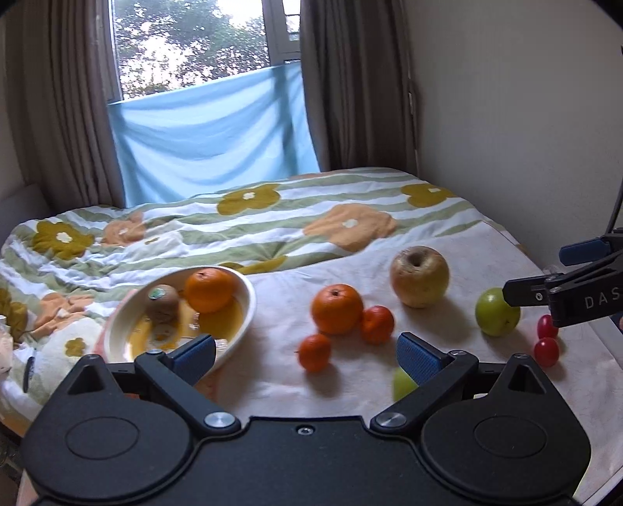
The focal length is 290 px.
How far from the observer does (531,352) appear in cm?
23.8

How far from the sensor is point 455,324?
0.296 m

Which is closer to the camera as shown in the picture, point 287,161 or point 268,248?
point 268,248

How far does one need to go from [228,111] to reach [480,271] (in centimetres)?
147.5

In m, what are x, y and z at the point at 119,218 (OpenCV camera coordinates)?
(-0.908, -0.253, 1.195)

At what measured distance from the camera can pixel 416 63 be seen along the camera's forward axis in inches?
43.54

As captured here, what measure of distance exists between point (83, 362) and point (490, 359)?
0.326 m

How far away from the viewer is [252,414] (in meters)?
0.241

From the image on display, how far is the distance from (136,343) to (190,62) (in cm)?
154.2

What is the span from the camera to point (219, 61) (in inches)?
47.77

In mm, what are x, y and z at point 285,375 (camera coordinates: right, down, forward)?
(-20, 103, 274)

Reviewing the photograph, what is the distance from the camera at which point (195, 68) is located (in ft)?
3.937

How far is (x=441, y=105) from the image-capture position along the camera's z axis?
1.066 metres

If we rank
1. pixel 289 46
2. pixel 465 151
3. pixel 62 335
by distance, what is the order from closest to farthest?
1. pixel 62 335
2. pixel 465 151
3. pixel 289 46

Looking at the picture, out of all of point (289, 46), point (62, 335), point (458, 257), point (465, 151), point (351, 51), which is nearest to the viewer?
point (458, 257)

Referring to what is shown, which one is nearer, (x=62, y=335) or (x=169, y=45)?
(x=62, y=335)

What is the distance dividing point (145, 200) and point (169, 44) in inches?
36.81

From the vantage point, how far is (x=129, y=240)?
1.042m

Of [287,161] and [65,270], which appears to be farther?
[287,161]

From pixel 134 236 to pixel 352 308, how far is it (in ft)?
3.543

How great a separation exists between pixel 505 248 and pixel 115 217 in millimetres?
1544

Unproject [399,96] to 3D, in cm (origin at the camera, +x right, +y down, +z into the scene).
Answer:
(49.5, -91.2, 126.6)

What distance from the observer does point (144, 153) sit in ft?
4.493
